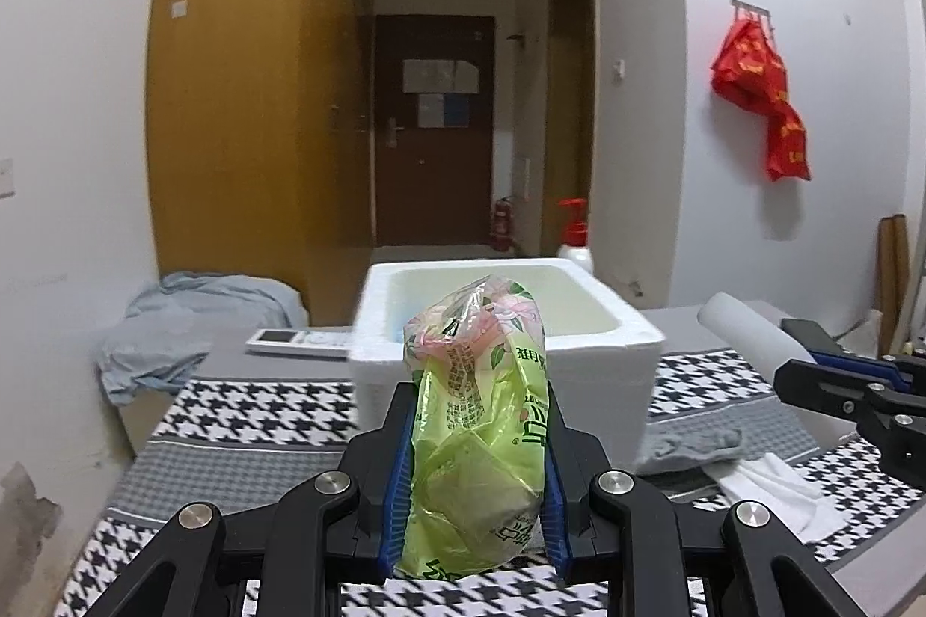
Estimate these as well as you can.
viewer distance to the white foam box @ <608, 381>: 24.3 cm
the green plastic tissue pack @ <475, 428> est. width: 3.0 cm
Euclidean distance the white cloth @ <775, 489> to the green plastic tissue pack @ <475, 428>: 35.8 cm
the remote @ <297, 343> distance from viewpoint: 55.6 cm
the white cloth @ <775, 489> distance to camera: 29.7 cm
